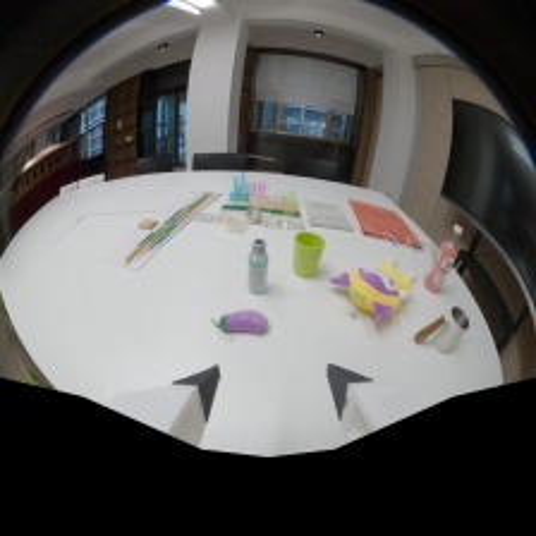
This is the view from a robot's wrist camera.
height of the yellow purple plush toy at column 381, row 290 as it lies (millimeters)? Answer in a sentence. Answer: As it sits, the yellow purple plush toy at column 381, row 290 is 87 millimeters tall.
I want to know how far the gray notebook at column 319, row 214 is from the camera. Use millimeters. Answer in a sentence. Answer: The gray notebook at column 319, row 214 appears at a camera distance of 799 millimeters.
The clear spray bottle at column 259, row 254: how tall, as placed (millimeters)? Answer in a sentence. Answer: The clear spray bottle at column 259, row 254 rises 117 millimeters from the table.
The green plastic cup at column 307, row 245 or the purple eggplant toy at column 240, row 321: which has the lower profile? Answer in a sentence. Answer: The one that's less tall is the purple eggplant toy.
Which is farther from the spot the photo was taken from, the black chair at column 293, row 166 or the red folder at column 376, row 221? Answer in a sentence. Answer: Depth comparison of the black chair at column 293, row 166 and the red folder at column 376, row 221: the farther is the black chair.
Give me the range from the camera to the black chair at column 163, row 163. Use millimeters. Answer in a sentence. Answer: The distance between the camera and the black chair at column 163, row 163 comes out to 1705 millimeters.
